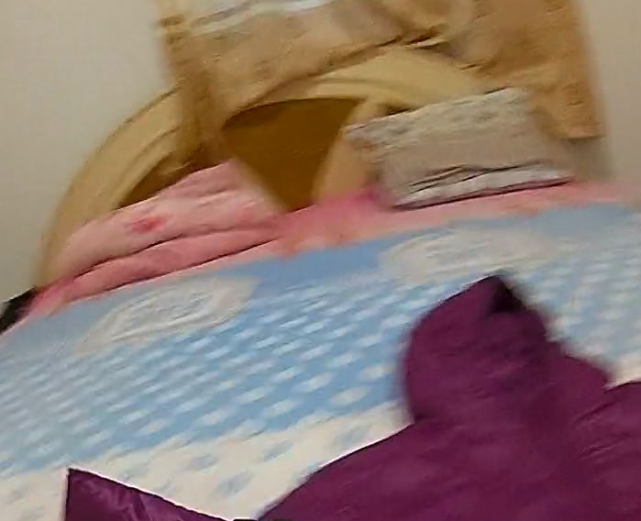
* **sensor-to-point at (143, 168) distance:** 1.84 m
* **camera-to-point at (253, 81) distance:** 1.75 m
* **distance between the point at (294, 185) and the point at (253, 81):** 0.37 m
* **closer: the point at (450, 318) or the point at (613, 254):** the point at (450, 318)
